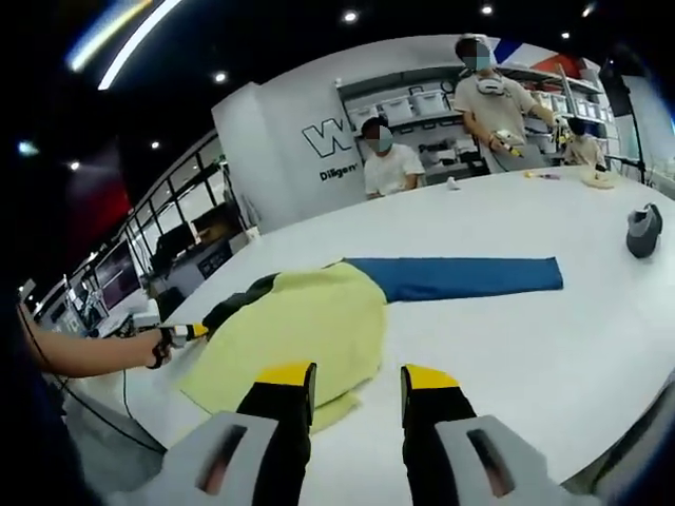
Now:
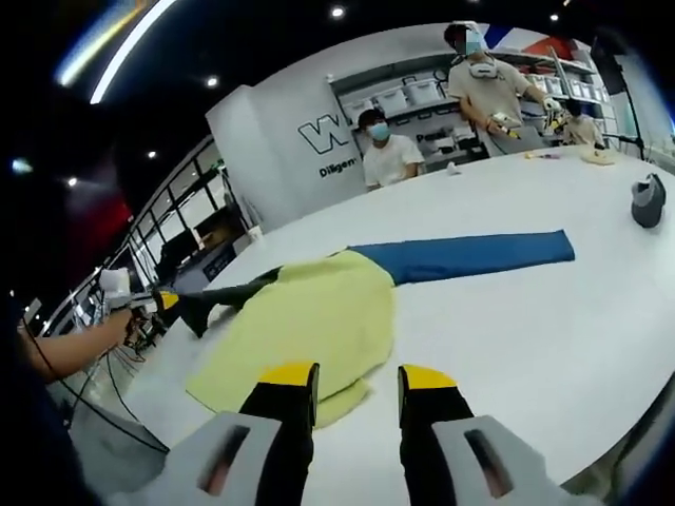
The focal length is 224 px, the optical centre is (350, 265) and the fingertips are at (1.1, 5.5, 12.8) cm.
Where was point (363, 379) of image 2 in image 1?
[351, 392]
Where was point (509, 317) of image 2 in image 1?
[495, 342]
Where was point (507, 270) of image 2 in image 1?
[498, 295]
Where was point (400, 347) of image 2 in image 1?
[389, 363]
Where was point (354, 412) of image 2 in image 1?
[342, 422]
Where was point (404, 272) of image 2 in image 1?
[397, 290]
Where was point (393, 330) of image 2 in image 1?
[383, 346]
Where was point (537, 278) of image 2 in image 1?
[527, 304]
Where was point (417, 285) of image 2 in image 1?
[408, 304]
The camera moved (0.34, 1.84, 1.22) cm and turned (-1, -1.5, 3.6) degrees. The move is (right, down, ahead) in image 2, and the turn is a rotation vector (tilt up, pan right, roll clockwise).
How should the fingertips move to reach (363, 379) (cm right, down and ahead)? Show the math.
Same point in image 1: (351, 392)
Lens distortion: too large to triangulate
Depth by eye ≈ 21.8 cm
Right of the camera ≈ 1.3 cm
Down from the camera ≈ 12.2 cm
From the fingertips = (right, down, depth) − fingertips = (1.3, 12.2, 21.8) − (1.1, 5.5, 12.8) = (0.2, 6.7, 9.0) cm
Would the fingertips close on that exact spot? no
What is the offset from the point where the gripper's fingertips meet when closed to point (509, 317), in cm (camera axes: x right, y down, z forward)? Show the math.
Same point in image 1: (495, 342)
Lens distortion: too large to triangulate
Depth by eye ≈ 20.1 cm
Right of the camera ≈ 17.9 cm
Down from the camera ≈ 5.8 cm
From the fingertips = (right, down, depth) − fingertips = (17.9, 5.8, 20.1) − (1.1, 5.5, 12.8) = (16.8, 0.3, 7.3) cm
Would the fingertips close on that exact spot? no
